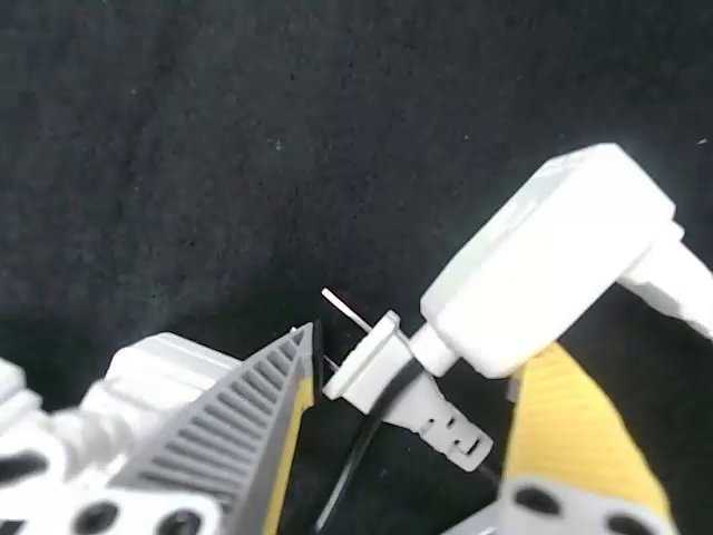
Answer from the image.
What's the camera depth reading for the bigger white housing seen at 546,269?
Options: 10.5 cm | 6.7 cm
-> 10.5 cm
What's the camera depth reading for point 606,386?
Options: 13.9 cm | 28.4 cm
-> 13.9 cm
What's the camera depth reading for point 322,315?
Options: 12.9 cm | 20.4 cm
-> 12.9 cm
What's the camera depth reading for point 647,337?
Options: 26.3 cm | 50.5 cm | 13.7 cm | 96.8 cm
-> 13.7 cm
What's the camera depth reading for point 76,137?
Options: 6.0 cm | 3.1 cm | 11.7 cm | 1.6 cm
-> 11.7 cm
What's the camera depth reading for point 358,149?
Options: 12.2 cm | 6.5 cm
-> 12.2 cm
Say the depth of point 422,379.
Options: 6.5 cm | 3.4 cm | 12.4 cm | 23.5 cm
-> 12.4 cm
